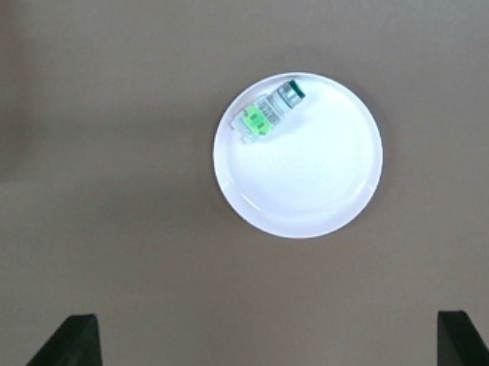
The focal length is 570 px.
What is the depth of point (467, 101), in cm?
62.7
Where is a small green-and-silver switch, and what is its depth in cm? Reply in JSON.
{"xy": [269, 109], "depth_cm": 60.6}
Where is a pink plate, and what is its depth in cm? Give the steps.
Pixel: (309, 189)
Edge pixels: (213, 155), (383, 155)
Size in the image = 383 − 213 = 170 px
Physical size ≈ 18.6 cm
Distance = focal length × physical size ÷ size in the image = 570 × 18.6 ÷ 170 = 62.4 cm
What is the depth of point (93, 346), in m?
0.15
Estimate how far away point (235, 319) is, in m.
0.67
